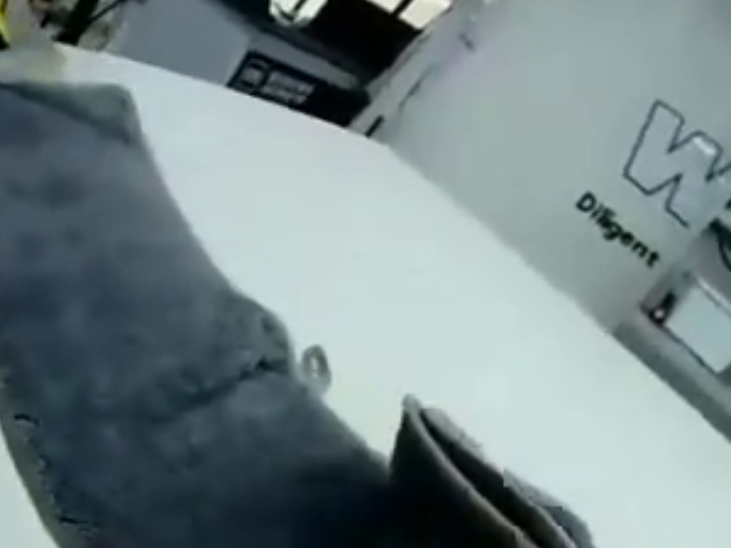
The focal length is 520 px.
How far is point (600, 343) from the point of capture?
2.673ft

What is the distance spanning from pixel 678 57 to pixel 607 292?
136.4cm

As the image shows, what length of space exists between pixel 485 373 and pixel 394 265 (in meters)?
0.167

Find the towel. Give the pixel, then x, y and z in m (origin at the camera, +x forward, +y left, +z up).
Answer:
(157, 404), at (0.218, 0.098, -0.053)

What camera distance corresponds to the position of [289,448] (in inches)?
9.43

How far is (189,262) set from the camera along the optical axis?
33.2cm

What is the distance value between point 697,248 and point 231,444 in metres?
2.608

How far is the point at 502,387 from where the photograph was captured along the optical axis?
449 mm

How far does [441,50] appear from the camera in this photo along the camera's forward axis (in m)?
2.525

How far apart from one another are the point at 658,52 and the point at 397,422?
2.754m

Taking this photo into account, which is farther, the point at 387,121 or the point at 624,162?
the point at 387,121

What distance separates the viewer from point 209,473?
0.202 metres

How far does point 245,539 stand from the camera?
0.182 meters

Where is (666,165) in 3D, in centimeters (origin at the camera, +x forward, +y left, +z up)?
(228.6, -148.0, 61.1)

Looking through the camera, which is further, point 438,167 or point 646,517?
point 438,167

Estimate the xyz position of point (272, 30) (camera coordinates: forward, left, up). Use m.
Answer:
(2.201, 0.510, 1.107)

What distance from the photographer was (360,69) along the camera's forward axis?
270.4cm

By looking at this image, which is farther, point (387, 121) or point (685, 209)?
point (387, 121)
